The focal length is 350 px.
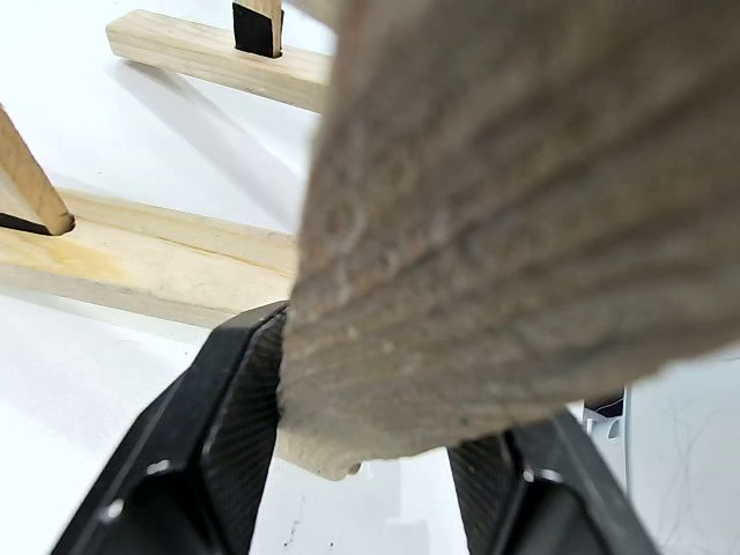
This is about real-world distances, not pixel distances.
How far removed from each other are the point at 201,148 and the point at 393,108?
9.10 inches

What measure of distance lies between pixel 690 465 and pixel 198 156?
32.2 centimetres

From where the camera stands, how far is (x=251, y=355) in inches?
2.55

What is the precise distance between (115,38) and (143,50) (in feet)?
0.061

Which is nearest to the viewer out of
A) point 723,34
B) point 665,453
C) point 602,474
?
point 723,34

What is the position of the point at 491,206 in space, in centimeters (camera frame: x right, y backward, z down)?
(1.5, -4.3, -1.1)

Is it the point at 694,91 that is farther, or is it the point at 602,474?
the point at 602,474

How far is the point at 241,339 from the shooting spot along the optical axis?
66 millimetres

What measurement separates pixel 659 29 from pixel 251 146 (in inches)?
9.92

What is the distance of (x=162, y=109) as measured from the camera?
0.231m

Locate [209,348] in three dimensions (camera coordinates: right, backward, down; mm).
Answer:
(-30, -65, 10)

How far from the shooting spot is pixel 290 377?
0.070 metres

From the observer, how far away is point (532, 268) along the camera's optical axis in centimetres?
4.1

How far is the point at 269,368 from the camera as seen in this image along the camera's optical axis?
0.071 metres

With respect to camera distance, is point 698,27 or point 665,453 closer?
point 698,27

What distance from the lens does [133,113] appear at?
21.9 cm

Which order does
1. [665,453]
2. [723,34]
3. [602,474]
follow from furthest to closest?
[665,453] > [602,474] > [723,34]

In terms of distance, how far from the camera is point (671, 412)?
193mm

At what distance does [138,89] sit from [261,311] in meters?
0.244

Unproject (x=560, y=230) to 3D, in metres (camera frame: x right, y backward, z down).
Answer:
(0.022, -0.040, -0.008)

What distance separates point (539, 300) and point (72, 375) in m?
0.167

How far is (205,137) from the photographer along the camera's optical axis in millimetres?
233

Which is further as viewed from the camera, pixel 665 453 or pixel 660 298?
pixel 665 453
